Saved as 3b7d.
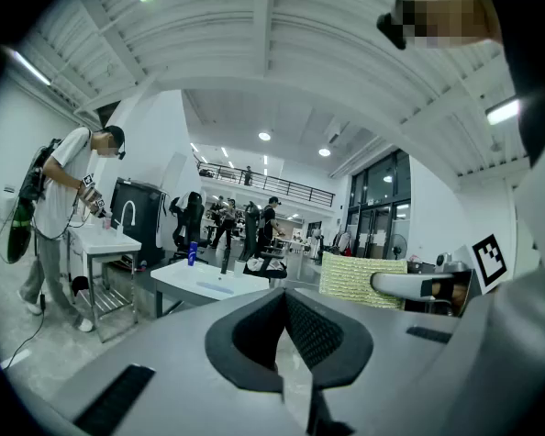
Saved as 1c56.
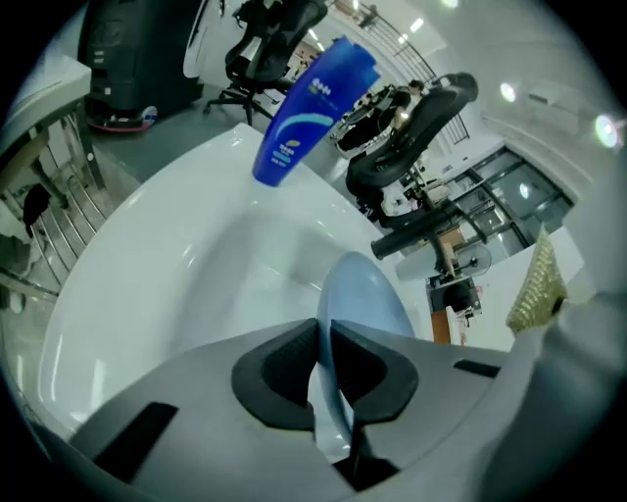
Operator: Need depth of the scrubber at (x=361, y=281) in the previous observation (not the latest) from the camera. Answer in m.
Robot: Its depth is about 0.16m.
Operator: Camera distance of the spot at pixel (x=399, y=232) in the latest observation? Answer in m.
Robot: Roughly 0.27m.
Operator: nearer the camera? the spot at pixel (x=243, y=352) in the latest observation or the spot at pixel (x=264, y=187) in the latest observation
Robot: Should be the spot at pixel (x=243, y=352) in the latest observation.
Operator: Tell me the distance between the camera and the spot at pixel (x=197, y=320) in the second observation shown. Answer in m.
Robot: Maybe 0.10m.
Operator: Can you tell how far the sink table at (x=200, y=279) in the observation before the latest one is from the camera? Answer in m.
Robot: Estimated at 0.85m.
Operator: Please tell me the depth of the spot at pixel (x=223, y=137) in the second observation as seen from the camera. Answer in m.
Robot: Close to 0.16m.
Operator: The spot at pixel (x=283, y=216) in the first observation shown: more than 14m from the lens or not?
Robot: No
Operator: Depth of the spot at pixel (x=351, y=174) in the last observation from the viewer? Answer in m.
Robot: Its depth is about 0.73m.
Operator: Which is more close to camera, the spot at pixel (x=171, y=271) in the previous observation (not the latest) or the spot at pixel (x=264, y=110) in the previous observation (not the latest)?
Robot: Looks like the spot at pixel (x=171, y=271) in the previous observation (not the latest).
